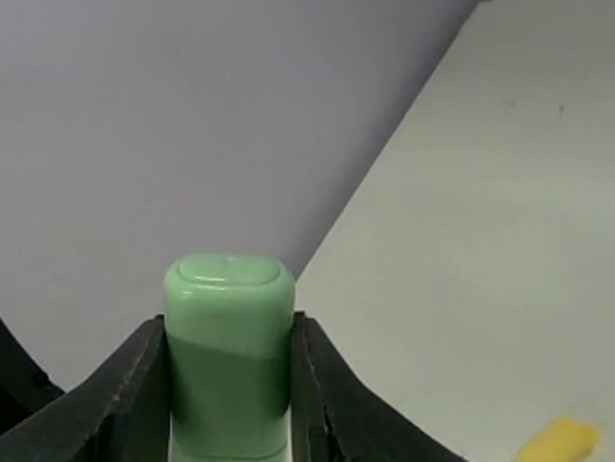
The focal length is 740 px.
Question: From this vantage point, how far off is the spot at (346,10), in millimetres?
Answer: Depth: 704 millimetres.

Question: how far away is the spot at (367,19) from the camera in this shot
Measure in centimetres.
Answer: Approximately 71.8 centimetres.

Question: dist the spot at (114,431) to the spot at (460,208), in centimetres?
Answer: I'd say 52.0 centimetres.

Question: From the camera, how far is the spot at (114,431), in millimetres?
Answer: The camera is 90 millimetres from the spot at (114,431).

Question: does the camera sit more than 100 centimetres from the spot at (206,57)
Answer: Nope

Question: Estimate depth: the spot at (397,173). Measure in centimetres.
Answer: Approximately 67.0 centimetres.

